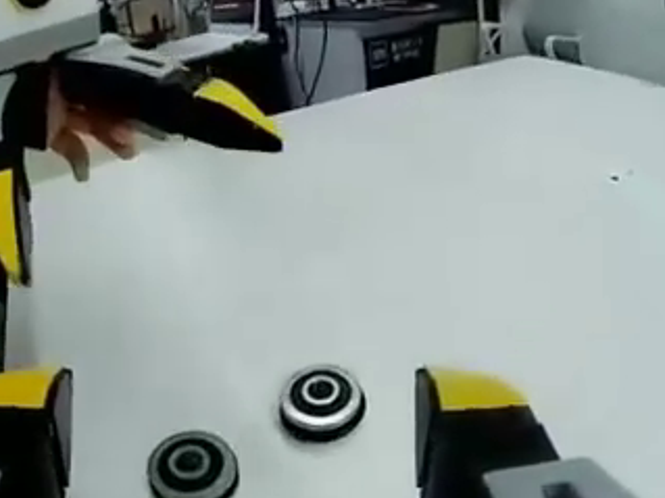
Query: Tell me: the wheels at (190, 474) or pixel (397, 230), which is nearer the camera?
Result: the wheels at (190, 474)
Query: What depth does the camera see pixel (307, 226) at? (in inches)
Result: 15.4 in
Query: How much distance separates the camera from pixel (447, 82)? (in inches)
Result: 31.4 in
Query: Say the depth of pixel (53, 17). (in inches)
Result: 6.4 in
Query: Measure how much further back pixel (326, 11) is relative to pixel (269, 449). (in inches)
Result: 83.3 in
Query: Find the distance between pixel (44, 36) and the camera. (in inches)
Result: 6.5 in
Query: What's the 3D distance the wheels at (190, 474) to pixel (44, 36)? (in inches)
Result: 8.9 in
